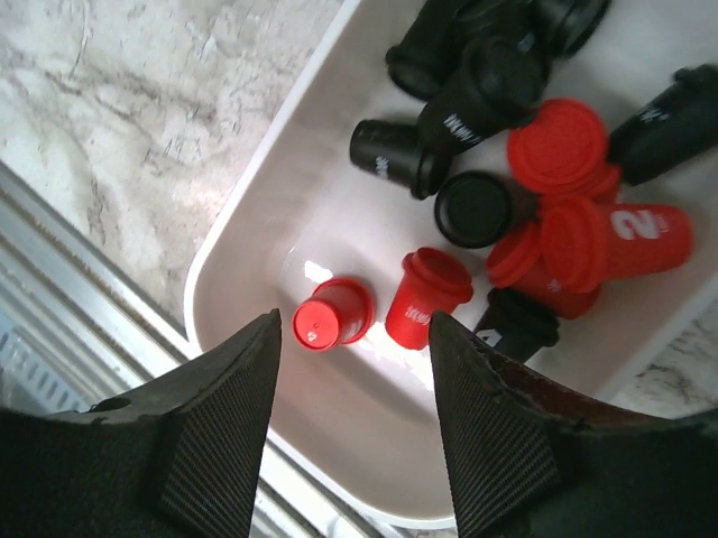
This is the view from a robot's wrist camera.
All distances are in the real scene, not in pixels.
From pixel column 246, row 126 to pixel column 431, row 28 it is 0.12 m.
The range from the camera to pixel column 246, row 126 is 0.25 m.
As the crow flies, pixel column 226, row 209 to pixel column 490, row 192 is 0.11 m.
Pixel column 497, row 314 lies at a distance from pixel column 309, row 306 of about 0.09 m.
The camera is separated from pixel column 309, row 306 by 0.21 m.
